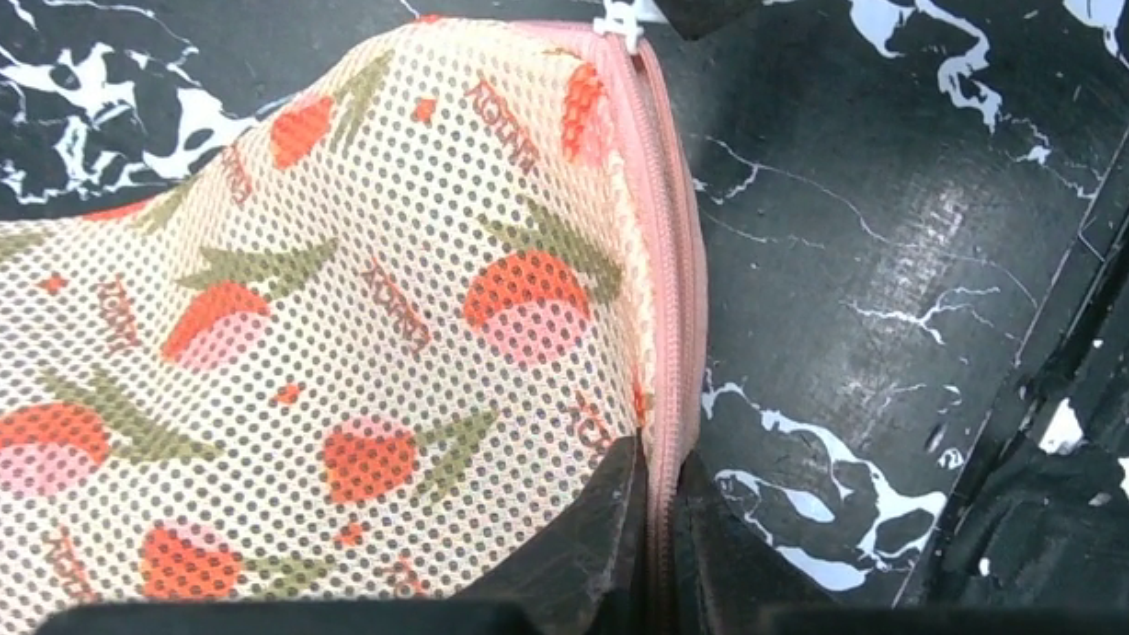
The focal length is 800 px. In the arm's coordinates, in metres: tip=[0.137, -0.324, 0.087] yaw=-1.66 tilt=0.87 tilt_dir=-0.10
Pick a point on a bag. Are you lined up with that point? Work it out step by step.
Bag: at (276, 380)
Going straight down, the gripper lands at: (663, 432)
Error right in the image ≈ -0.086 m
Error up in the image ≈ 0.015 m
Image right, in the arm's axes = (cos(yaw), sin(yaw)) = (cos(-1.66), sin(-1.66)) = (-0.089, -0.996)
Image up, in the arm's axes = (-sin(yaw), cos(yaw)) = (0.996, -0.089)
Move = error right * image right + error up * image up = -0.086 * (-0.089, -0.996) + 0.015 * (0.996, -0.089) = (0.023, 0.084) m
Goal = tip + move = (0.137, -0.324) + (0.023, 0.084) = (0.160, -0.240) m
Length of the move = sqrt(0.023^2 + 0.084^2) = 0.087 m
Lined up (within 0.02 m)? 0.087 >= 0.02, so no
